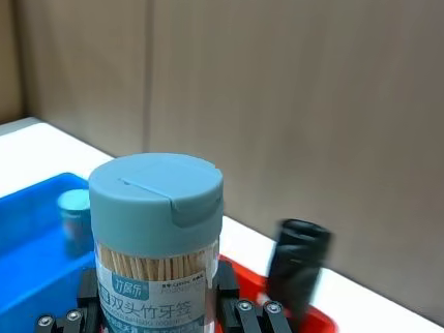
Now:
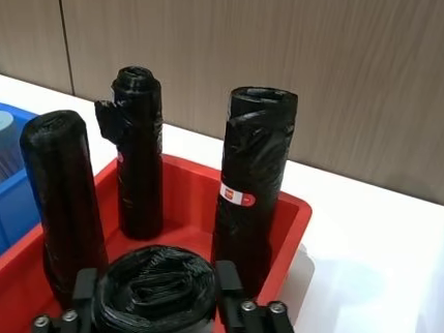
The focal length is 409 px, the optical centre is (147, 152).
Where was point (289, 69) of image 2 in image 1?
[338, 191]
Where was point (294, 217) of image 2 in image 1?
[321, 332]
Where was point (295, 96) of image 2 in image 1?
[329, 235]
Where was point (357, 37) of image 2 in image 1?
[401, 177]
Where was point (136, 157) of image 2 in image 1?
hidden
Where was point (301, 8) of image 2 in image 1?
[353, 144]
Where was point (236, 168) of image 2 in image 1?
[275, 285]
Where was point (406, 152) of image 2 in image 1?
[442, 286]
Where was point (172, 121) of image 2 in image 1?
[228, 213]
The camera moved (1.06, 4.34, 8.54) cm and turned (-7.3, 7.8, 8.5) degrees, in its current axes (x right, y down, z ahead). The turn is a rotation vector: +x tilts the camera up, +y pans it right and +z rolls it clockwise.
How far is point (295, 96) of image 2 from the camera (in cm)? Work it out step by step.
In image 1: (329, 235)
Lens distortion: small
With the camera's turn undone = (329, 235) rotated by (7.3, -7.8, -8.5) degrees = (270, 157)
Shift in y = 157 - 96 = 61 px
Pixels from centre = 157 - 152 = 5 px
Depth = (focal length * move down - pixels from centre * move ahead) / shift = (409 * 4.34 - 5 * 8.54) / 61 = (1775.06 - 42.7) / 61 = 1732.36 / 61 = 28.4 cm
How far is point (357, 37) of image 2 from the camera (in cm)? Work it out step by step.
In image 1: (401, 177)
Lens distortion: small
With the camera's turn undone = (401, 177) rotated by (7.3, -7.8, -8.5) degrees = (328, 94)
Shift in y = 94 - 37 = 57 px
Pixels from centre = 94 - 152 = -58 px
Depth = (focal length * move down - pixels from centre * move ahead) / shift = (409 * 4.34 - (-58) * 8.54) / 57 = (1775.06 - (-495.32)) / 57 = 2270.38 / 57 = 39.8 cm
